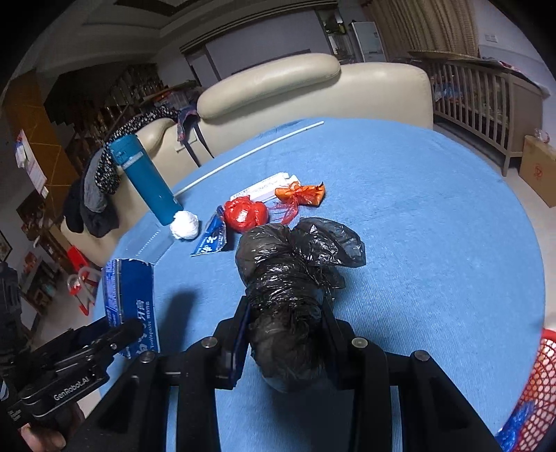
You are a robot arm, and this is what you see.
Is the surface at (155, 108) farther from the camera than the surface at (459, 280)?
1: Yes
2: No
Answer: 1
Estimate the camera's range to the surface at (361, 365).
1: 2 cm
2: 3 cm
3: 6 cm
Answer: 3
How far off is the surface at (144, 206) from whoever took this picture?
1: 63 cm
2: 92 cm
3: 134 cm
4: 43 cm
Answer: 2
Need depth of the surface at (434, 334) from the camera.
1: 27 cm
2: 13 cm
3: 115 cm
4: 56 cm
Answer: 2
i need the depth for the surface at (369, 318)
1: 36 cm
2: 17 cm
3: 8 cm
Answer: 2
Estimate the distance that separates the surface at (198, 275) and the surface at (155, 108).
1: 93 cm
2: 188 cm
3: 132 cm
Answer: 1
